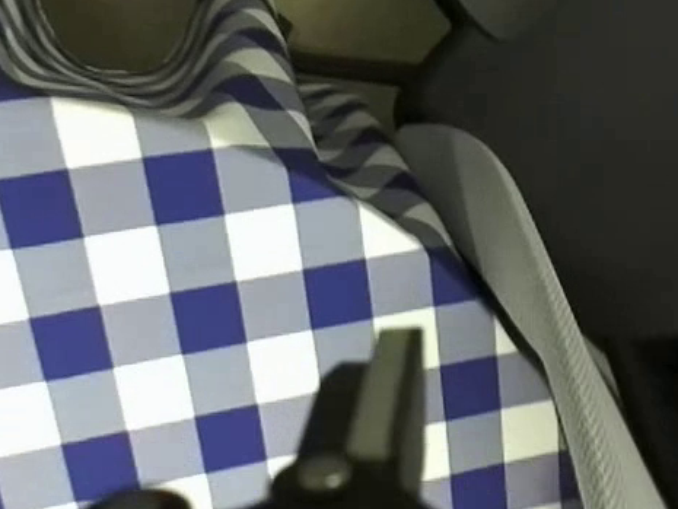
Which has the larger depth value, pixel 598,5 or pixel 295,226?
pixel 598,5

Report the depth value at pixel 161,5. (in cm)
135.0

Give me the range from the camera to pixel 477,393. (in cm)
73.6

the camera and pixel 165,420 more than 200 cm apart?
No

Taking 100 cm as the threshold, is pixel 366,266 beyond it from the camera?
No

